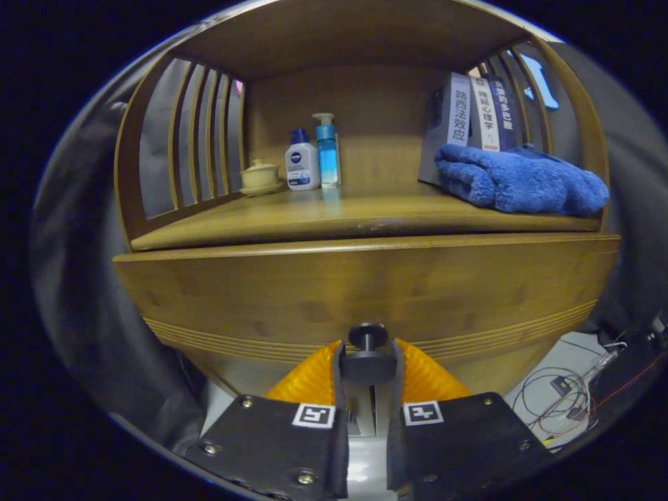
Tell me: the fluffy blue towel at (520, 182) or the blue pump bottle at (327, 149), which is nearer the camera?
The fluffy blue towel
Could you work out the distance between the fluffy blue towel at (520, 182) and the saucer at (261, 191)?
About 40.6 cm
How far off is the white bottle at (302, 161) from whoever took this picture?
About 40.2 cm
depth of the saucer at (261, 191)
About 40.9 cm
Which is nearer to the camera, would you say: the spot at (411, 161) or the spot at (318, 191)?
The spot at (318, 191)
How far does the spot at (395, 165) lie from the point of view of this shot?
About 46.0 cm
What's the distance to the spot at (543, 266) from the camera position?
About 13.0 cm
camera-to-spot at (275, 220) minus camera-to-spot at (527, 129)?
About -3.6 cm
